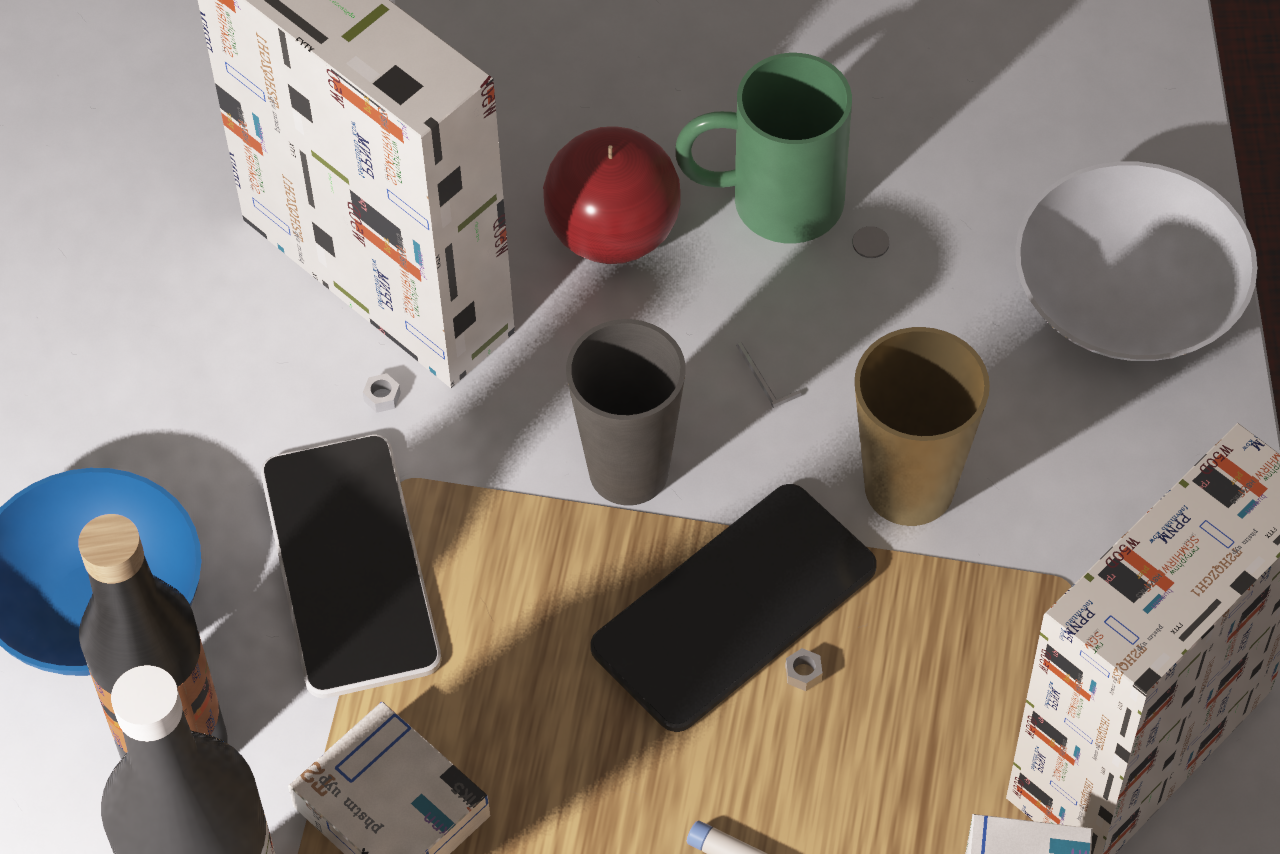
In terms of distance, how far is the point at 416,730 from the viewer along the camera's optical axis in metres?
1.741

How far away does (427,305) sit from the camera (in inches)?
70.85

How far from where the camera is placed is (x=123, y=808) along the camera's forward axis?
4.876 feet

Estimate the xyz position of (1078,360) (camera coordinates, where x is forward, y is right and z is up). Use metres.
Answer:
(1.866, 0.262, 0.040)

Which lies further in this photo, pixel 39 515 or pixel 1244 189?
pixel 1244 189

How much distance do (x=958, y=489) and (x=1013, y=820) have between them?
0.289 metres

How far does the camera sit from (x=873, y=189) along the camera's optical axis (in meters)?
1.933

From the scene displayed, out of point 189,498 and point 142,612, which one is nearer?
point 142,612

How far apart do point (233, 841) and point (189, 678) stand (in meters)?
0.155

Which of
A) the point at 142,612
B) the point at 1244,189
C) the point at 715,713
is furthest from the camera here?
the point at 1244,189

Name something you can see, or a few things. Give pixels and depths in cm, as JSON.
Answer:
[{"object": "cup", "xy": [917, 402], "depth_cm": 179.4}, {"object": "nut", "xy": [801, 679], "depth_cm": 174.3}]

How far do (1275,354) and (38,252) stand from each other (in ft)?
4.637

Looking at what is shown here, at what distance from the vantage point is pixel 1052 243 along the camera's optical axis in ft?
6.212

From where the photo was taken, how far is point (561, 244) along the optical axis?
1915mm

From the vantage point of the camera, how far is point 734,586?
1777mm

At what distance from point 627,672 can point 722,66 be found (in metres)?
0.440

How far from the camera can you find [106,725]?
1747mm

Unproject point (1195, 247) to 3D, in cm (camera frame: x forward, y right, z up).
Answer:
(189.5, 33.7, 10.9)
